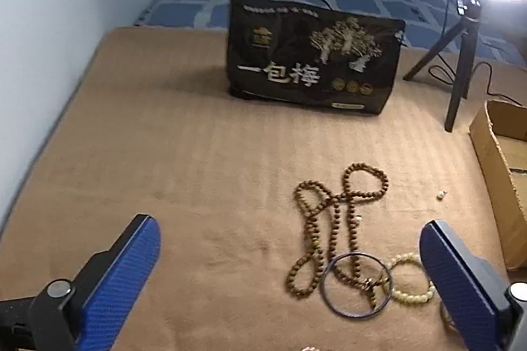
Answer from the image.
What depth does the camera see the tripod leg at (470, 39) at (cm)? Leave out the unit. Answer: 43.6
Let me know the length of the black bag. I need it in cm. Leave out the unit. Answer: 23.3
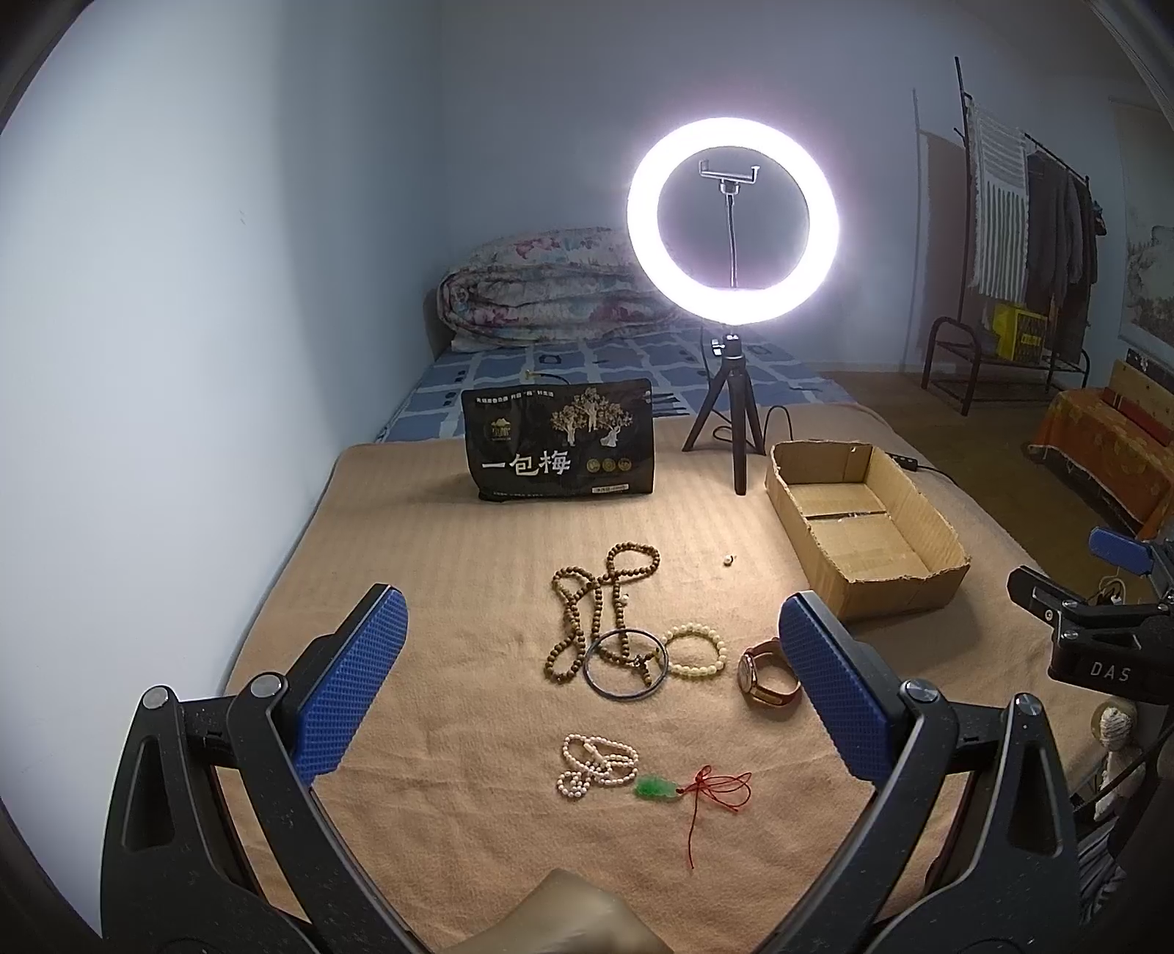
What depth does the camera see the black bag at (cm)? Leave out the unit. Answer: 55.8
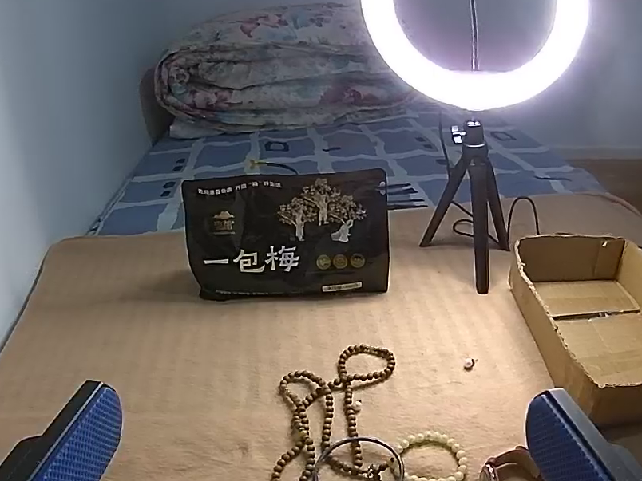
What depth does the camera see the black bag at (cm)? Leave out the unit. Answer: 56.5
